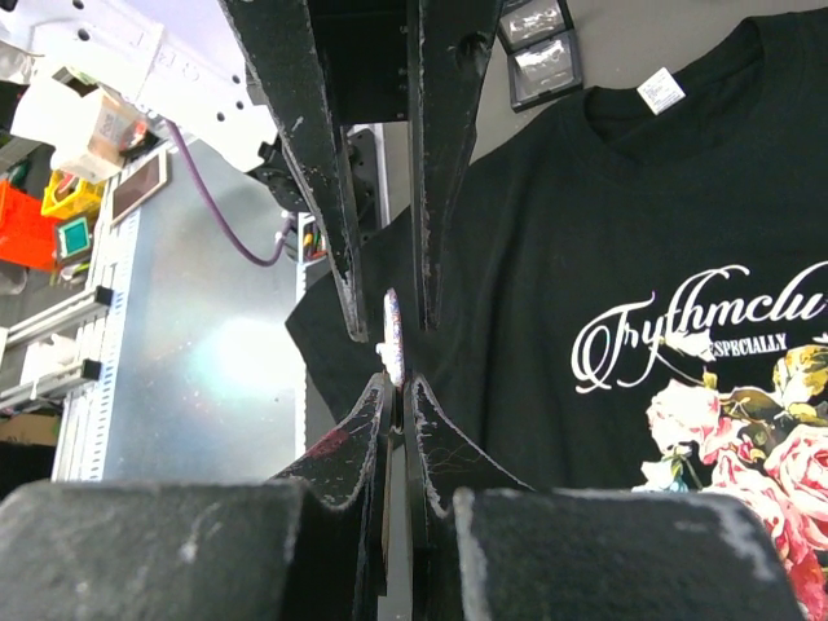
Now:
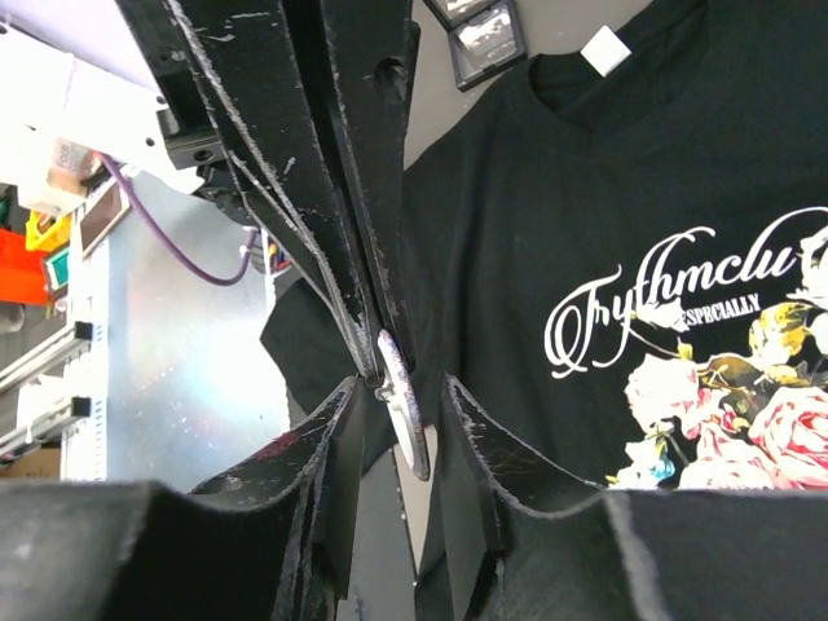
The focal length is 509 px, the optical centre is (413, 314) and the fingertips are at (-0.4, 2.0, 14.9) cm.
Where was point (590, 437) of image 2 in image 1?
[607, 453]
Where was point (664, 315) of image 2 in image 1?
[692, 343]
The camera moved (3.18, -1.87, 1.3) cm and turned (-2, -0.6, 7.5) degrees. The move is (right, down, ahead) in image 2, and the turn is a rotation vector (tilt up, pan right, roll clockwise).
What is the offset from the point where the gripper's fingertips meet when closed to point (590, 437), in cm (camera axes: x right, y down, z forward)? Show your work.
In image 1: (607, 453)
Lens distortion: small
With the camera's turn undone = (607, 453) rotated by (2, 0.6, -7.5) degrees = (627, 408)
Shift in x = 627 - 590 = 37 px
Pixels from centre = 627 - 413 = 214 px
Depth = (focal length * move right - pixels from centre * move ahead) / shift = (509 * 3.18 - 214 * 1.3) / 37 = (1618.62 - 278.2) / 37 = 1340.42 / 37 = 36.2 cm
Right of the camera = (x - centre x) * depth / focal length = (590 - 413) * 36.2 / 509 = 12.6 cm
Down from the camera = (y - centre y) * depth / focal length = (437 - 314) * 36.2 / 509 = 8.7 cm
From the fingertips = (right, down, depth) - fingertips = (12.6, 8.7, 36.2) - (-0.4, 2.0, 14.9) = (13.0, 6.7, 21.3) cm
Is that point where the fingertips would close? no
